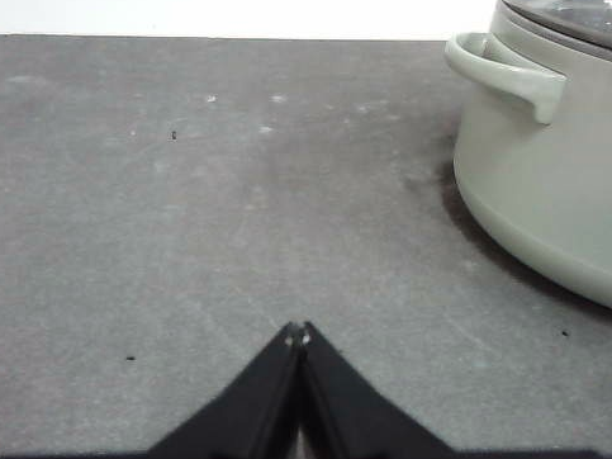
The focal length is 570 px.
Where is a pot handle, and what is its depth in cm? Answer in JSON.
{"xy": [530, 81], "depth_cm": 26.8}
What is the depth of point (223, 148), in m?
0.46
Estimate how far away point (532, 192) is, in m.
0.30
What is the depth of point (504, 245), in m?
0.33
